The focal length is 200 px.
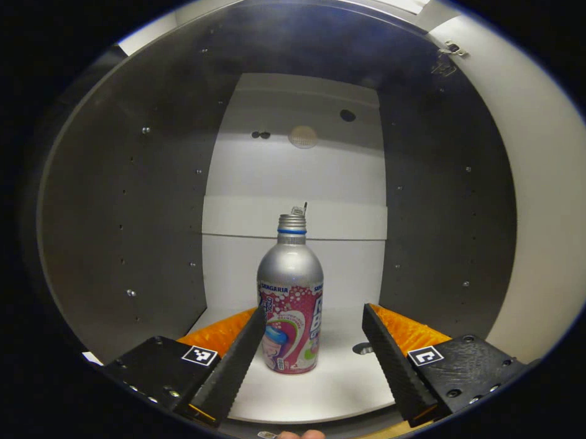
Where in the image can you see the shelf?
(334,388)

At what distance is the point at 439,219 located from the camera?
0.639 ft

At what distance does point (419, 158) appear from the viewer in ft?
0.758

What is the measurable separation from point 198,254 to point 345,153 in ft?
1.026

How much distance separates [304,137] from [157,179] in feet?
0.798

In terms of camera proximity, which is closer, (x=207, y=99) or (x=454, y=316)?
(x=454, y=316)

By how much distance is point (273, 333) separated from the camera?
0.472 ft

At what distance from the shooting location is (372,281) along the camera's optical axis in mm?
314

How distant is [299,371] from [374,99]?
540 mm

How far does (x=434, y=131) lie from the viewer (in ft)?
0.624

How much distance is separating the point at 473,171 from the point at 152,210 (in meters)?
0.336

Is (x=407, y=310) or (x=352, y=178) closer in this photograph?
(x=407, y=310)

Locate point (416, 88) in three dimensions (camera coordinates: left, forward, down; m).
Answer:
(-0.186, 0.206, -0.246)

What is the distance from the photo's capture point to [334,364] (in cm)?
16.0

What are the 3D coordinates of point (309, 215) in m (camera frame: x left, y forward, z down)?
(-0.025, 0.305, -0.008)

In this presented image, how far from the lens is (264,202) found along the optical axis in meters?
0.303

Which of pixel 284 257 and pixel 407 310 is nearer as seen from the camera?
pixel 284 257

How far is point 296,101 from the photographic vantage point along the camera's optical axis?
0.318 m
